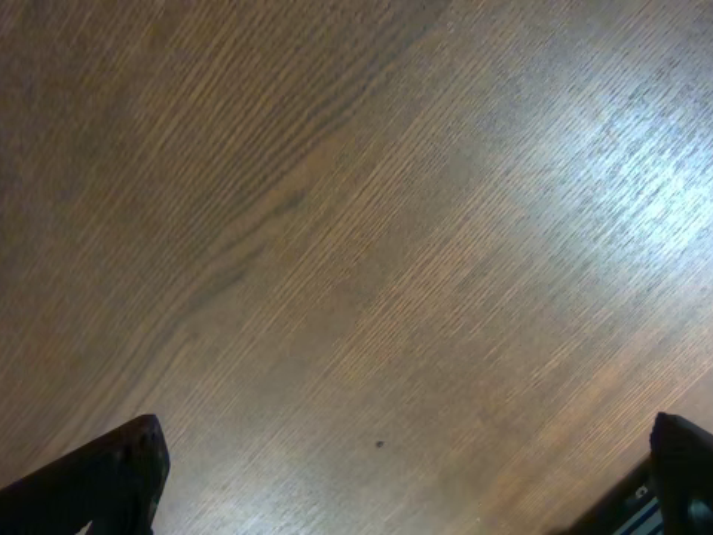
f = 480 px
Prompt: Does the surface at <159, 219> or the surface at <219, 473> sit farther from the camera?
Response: The surface at <219, 473>.

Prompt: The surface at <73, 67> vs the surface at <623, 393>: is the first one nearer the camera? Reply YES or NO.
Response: YES.

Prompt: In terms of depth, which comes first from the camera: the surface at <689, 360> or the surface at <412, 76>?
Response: The surface at <412, 76>.

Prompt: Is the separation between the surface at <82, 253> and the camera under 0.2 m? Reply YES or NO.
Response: NO.

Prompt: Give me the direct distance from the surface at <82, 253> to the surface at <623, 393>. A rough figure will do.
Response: Around 0.33 m.

